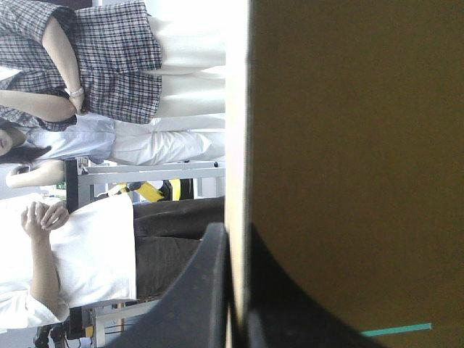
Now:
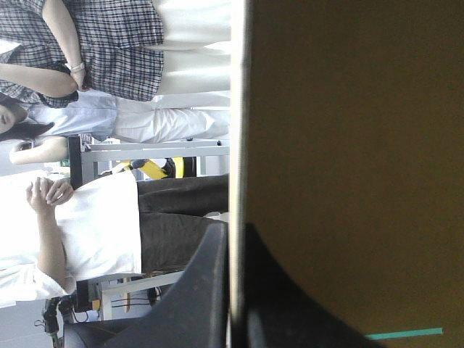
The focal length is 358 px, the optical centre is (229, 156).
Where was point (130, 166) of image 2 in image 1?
[126, 188]
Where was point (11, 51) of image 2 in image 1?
[11, 78]
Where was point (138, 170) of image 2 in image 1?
[135, 191]
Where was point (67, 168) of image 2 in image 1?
[63, 191]
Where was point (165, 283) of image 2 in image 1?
hidden
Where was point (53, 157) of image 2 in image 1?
[49, 180]
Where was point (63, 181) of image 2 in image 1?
[59, 205]
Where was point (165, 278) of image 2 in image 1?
hidden
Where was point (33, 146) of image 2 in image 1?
[30, 169]
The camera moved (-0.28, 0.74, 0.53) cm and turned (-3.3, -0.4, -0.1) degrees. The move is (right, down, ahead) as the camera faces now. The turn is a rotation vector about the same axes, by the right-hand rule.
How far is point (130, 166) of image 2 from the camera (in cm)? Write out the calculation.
In image 1: (126, 188)
Lens distortion: small
Corrected for the turn = (126, 188) rotated by (3.3, 0.4, 0.1) degrees = (129, 167)
Parallax in x = 129 − 130 = -1 px, too small to triangulate
Estimated depth ≈ 266.3 cm
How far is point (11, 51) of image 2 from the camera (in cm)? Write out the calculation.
In image 1: (11, 78)
Lens distortion: small
Corrected for the turn = (11, 78) rotated by (3.3, 0.4, 0.1) degrees = (11, 56)
Parallax in y = 56 − 51 = 5 px, too small to triangulate
Estimated depth ≈ 115.3 cm
